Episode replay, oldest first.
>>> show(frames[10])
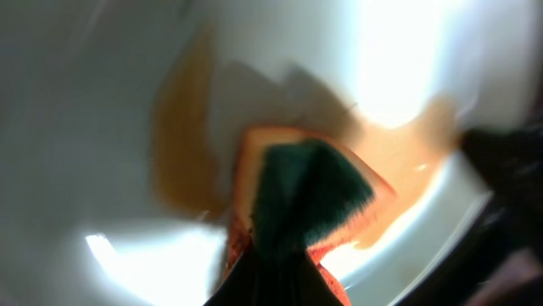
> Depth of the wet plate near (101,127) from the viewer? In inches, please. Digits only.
2.9
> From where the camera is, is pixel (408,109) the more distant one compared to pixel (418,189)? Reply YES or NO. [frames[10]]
NO.
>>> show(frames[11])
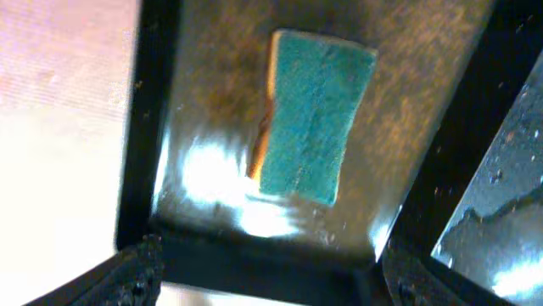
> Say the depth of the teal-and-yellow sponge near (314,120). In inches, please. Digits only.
5.7
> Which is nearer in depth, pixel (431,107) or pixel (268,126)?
pixel (268,126)
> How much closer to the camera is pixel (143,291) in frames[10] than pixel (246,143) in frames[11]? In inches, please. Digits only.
3.0
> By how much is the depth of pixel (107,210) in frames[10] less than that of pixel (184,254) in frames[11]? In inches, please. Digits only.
4.0
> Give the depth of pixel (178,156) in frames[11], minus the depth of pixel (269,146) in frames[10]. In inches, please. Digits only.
3.2
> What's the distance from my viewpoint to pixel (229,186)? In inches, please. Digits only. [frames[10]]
4.0
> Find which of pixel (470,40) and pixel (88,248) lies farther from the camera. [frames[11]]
pixel (88,248)
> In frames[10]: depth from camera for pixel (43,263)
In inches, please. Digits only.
3.2
